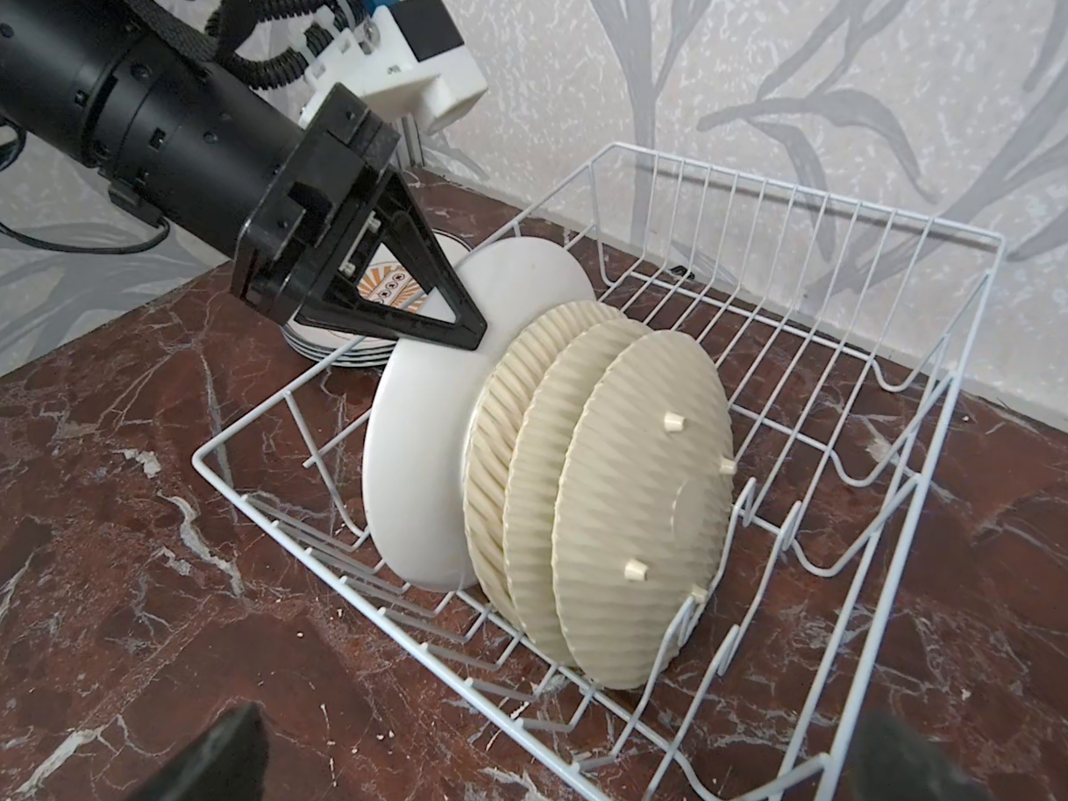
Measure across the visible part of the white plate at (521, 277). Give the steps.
True size ≈ 17.4 cm
Opposite edges: (392, 568), (528, 237)
Apparent size = √((528 − 392)² + (568 − 237)²) = 358 px
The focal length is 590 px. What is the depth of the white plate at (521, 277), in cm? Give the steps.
Depth = focal length × true size / apparent size = 590 × 17.4 / 358 = 28.7 cm
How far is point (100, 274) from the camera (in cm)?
65.9
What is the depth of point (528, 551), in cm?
26.6
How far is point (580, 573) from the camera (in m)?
0.265
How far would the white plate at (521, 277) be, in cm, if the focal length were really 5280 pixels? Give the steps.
Depth = focal length × true size / apparent size = 5280 × 17.4 / 358 = 256.6 cm
